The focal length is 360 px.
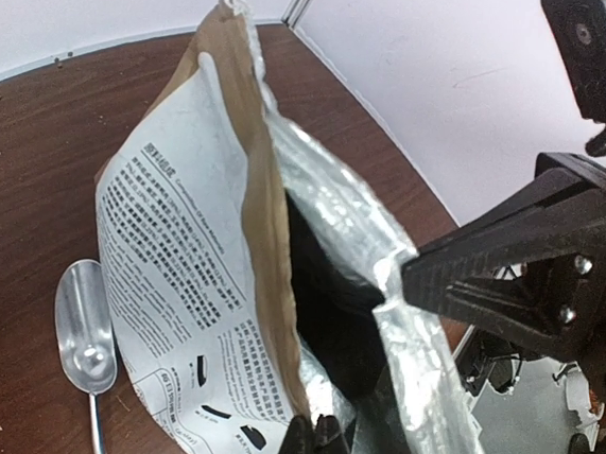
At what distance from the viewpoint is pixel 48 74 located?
39.6 cm

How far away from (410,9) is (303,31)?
0.264 meters

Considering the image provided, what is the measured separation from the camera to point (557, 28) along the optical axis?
8.9cm

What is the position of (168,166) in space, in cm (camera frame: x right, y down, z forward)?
(-5.9, -2.7, 14.8)

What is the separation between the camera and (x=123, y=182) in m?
0.156

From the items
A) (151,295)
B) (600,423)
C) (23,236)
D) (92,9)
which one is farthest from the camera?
(600,423)

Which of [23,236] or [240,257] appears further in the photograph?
[23,236]

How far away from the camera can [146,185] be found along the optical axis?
0.153 m

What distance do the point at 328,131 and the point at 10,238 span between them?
1.616 ft

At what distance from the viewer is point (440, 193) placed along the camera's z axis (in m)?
0.717

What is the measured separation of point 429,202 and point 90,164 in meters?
0.554

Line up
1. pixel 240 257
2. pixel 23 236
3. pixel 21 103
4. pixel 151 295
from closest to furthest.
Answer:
1. pixel 240 257
2. pixel 151 295
3. pixel 23 236
4. pixel 21 103

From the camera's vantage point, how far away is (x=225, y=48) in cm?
12.0

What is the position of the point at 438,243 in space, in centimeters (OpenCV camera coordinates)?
(4.7, 0.5, 11.8)

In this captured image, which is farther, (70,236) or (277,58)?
(277,58)

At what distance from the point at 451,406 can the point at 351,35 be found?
0.748 metres

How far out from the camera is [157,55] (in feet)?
1.642

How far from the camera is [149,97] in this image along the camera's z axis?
0.456 m

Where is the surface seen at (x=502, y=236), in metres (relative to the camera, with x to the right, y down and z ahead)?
(0.065, 0.002, 0.104)

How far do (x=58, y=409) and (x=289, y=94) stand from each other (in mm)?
560

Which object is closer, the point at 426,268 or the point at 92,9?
the point at 426,268

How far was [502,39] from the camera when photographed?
19.58 inches
